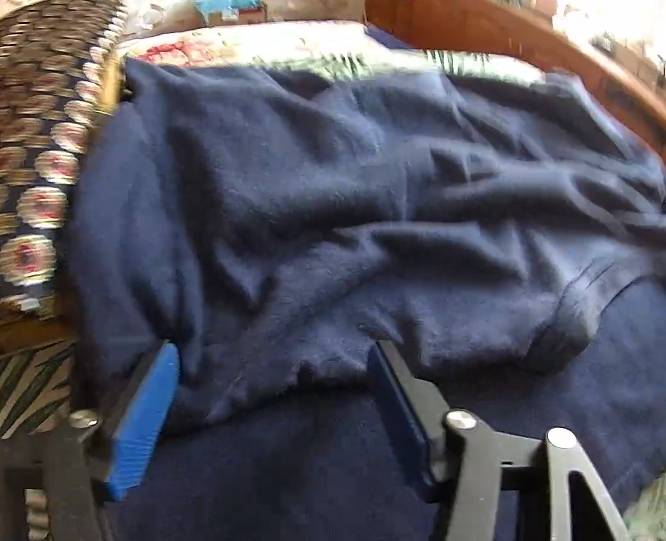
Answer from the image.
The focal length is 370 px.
Measured from the camera, point (43, 231) is nine centimetres away.
Point (319, 504) appears at a camera distance of ten centimetres.
Measured from the camera, the farther of point (359, 430) and point (535, 58) is point (535, 58).
Along the camera's viewing axis, point (586, 260) is eighteen centimetres out.
